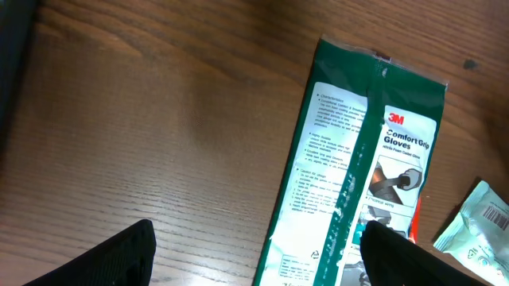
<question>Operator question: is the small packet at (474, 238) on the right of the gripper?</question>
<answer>Yes</answer>
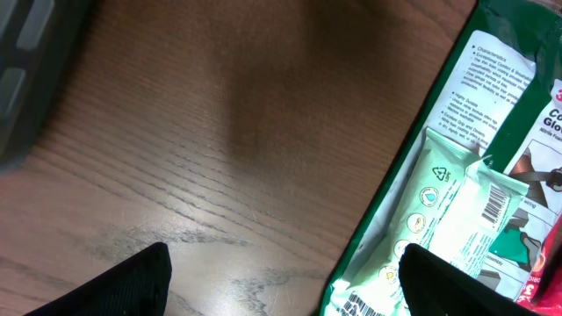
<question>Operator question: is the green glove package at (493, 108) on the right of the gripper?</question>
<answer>Yes</answer>
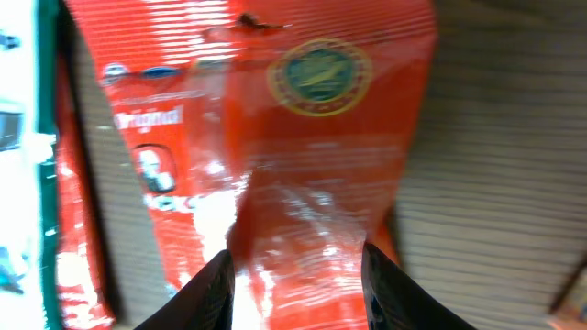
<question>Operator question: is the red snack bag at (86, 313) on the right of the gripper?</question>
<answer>No</answer>
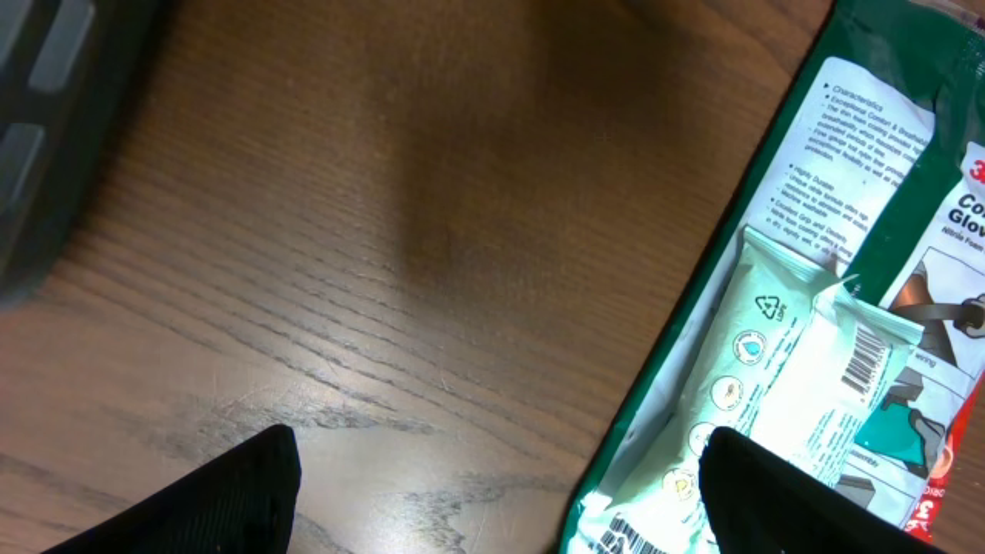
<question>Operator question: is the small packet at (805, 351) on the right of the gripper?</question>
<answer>Yes</answer>
